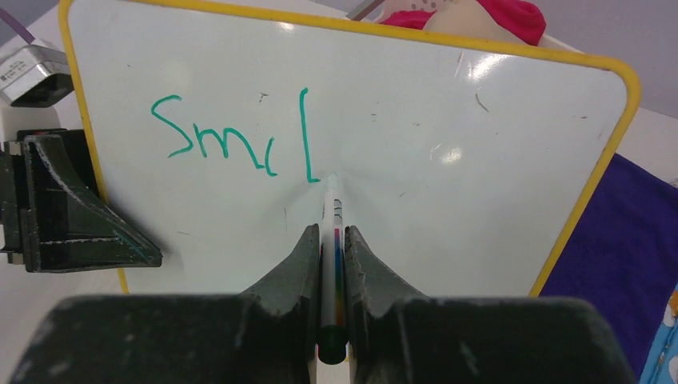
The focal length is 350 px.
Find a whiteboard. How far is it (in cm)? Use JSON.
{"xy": [464, 131], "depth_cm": 22.0}
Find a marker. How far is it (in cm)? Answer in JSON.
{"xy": [333, 335], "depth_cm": 9.4}
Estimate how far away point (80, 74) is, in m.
0.230
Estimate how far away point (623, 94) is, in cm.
19.5
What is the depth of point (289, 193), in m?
0.249
